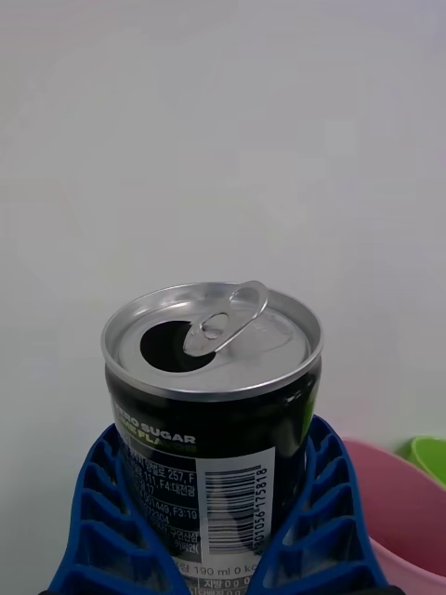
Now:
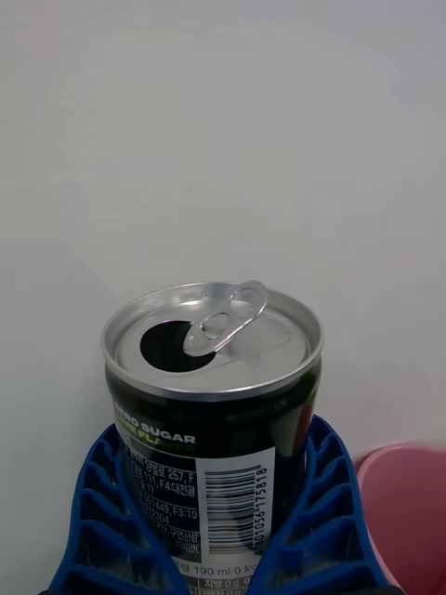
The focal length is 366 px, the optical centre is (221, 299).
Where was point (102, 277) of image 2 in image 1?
[180, 271]
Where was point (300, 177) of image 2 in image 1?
[299, 231]
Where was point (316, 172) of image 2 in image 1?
[308, 230]
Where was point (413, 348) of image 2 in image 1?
[359, 360]
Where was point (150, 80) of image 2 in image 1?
[230, 168]
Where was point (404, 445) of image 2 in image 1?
[350, 440]
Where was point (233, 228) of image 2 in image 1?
[258, 255]
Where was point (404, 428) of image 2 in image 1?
[350, 426]
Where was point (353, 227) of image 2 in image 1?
[326, 267]
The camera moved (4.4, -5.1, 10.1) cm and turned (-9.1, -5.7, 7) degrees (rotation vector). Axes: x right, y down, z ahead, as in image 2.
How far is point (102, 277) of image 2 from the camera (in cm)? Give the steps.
In image 1: (180, 271)
Lens distortion: small
Corrected for the turn = (180, 271) rotated by (9.1, 5.7, -7) degrees = (209, 215)
Shift in x = 209 - 102 = 107 px
Pixels from centre = 209 - 221 = -12 px
Depth = (focal length × move right - pixels from centre × move ahead) / shift = (366 × 4.4 - (-12) × 10.1) / 107 = (1610.4 - (-121.2)) / 107 = 1731.6 / 107 = 16.2 cm
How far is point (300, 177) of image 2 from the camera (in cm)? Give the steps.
In image 1: (299, 231)
Lens distortion: small
Corrected for the turn = (299, 231) rotated by (9.1, 5.7, -7) degrees = (329, 154)
Shift in x = 329 - 300 = 29 px
Pixels from centre = 329 - 221 = 108 px
Depth = (focal length × move right - pixels from centre × move ahead) / shift = (366 × 4.4 - 108 × 10.1) / 29 = (1610.4 - 1090.8) / 29 = 519.6 / 29 = 17.9 cm
